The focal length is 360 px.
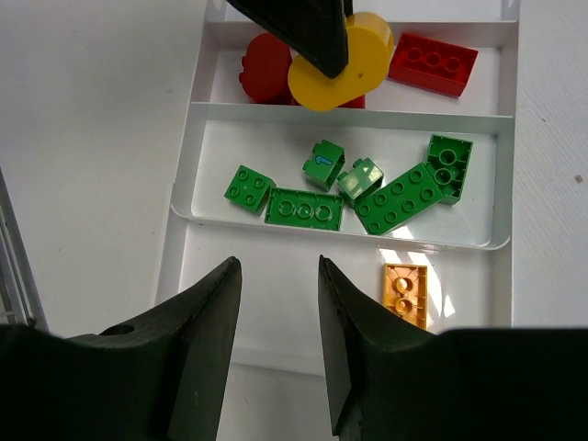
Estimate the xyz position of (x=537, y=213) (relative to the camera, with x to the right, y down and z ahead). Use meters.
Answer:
(0.196, -0.010, 0.286)

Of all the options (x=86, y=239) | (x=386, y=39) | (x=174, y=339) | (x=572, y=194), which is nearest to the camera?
(x=174, y=339)

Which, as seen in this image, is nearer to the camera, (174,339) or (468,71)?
(174,339)

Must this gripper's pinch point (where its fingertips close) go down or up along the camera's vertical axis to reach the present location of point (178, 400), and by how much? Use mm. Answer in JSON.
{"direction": "down", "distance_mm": 18}

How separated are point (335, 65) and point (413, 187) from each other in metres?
0.116

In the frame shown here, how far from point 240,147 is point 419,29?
7.22 inches

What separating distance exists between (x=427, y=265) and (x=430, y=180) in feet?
0.235

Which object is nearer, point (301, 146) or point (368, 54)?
point (368, 54)

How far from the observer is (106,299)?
13.32 inches

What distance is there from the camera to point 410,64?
30.0cm

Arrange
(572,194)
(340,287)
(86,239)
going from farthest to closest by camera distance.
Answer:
(86,239) > (572,194) > (340,287)

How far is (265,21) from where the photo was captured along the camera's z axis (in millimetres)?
186

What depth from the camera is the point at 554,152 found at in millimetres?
291

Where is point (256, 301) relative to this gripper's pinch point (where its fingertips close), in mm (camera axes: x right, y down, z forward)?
(-26, 49, 162)

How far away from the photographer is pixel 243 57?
0.315 metres

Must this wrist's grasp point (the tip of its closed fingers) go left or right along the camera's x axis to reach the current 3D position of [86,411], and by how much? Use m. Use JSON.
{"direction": "left", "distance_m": 0.020}

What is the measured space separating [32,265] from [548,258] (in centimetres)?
47.0

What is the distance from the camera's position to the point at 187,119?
314 mm

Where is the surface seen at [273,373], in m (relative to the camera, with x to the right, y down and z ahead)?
(-0.018, 0.124, 0.302)

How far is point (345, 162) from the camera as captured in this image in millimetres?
315

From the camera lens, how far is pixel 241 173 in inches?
12.14

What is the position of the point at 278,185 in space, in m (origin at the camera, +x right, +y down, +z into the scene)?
(-0.014, -0.036, 0.322)

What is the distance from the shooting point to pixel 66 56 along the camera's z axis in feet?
1.283

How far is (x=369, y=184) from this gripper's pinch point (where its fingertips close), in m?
0.150

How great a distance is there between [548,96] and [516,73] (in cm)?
5.2

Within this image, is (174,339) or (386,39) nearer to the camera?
(174,339)

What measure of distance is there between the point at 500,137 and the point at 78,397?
32.5cm
